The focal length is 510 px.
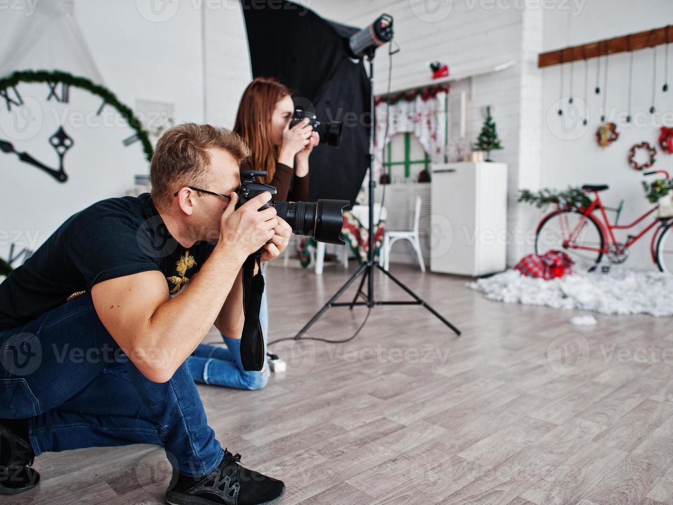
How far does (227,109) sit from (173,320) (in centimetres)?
449

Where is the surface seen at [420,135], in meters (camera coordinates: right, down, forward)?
(0.86, -1.19, 5.13)

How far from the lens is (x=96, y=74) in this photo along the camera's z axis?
13.0 ft

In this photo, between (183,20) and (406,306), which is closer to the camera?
(406,306)

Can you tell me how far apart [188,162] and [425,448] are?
887 millimetres

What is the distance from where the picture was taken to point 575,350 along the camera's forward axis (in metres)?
2.15

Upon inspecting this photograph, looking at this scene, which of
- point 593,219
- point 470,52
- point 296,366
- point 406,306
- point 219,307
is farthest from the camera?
point 470,52

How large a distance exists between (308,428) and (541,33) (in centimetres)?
424

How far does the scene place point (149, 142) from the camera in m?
4.28

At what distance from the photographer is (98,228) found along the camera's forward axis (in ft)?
2.83

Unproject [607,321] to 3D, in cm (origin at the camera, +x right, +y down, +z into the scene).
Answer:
(142, 36, 267)

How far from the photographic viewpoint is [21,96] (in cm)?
364

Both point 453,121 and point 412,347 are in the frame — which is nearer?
point 412,347

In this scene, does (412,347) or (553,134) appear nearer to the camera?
(412,347)

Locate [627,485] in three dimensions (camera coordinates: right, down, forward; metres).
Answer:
(0.62, 0.50, 1.08)

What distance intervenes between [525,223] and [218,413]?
3.65 meters

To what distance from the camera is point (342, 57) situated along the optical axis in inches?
92.5

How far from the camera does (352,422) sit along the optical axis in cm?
142

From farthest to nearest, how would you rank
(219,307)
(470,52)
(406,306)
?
(470,52) > (406,306) > (219,307)

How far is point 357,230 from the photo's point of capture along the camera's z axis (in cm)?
433

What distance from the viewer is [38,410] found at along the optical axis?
3.22 ft

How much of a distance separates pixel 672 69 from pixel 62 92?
4514mm

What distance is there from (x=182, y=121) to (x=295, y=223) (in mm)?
3828
